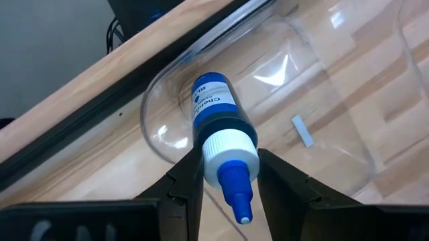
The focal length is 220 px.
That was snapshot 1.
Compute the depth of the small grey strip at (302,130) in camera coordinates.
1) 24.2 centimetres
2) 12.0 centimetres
1

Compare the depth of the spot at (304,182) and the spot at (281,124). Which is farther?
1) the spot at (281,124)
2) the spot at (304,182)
1

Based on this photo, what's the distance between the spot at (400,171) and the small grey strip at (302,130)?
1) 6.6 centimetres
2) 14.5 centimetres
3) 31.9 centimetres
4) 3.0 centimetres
2

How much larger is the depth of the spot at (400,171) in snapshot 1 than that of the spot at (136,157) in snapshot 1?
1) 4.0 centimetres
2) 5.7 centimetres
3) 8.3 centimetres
1

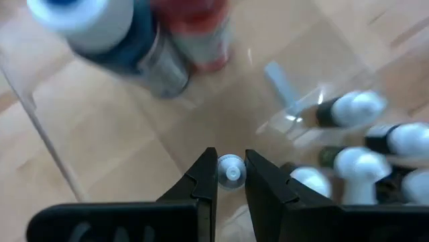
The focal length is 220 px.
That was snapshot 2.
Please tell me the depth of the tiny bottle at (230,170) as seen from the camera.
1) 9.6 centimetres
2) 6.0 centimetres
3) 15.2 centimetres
1

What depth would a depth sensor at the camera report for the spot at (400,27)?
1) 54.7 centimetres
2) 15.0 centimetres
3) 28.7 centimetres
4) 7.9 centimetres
2

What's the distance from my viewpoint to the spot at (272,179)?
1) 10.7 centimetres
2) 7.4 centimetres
2

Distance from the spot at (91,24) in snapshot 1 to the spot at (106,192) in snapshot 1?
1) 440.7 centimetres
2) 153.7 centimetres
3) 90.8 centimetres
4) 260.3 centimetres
3

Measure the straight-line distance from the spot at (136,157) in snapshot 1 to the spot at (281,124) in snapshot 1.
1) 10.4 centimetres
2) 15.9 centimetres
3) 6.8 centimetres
2

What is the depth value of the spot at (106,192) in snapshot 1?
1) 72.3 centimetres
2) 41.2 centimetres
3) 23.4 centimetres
3

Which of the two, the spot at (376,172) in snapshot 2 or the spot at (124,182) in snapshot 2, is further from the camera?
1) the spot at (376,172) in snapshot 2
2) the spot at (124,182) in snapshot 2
2

